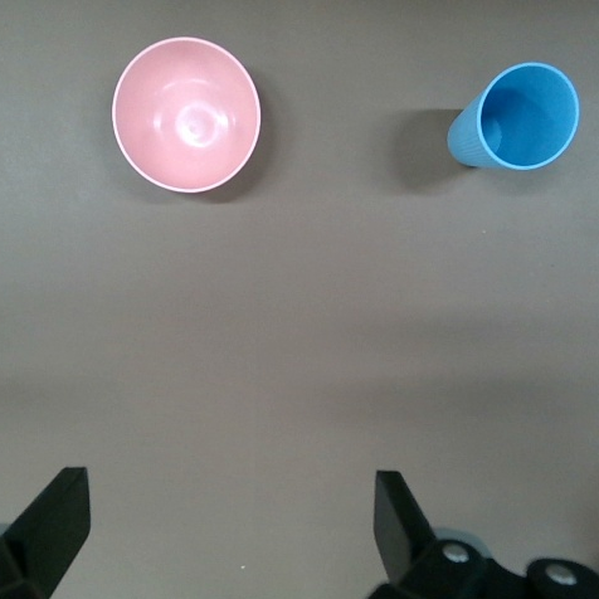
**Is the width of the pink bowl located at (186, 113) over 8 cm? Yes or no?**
yes

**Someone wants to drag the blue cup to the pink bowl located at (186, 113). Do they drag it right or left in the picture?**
left

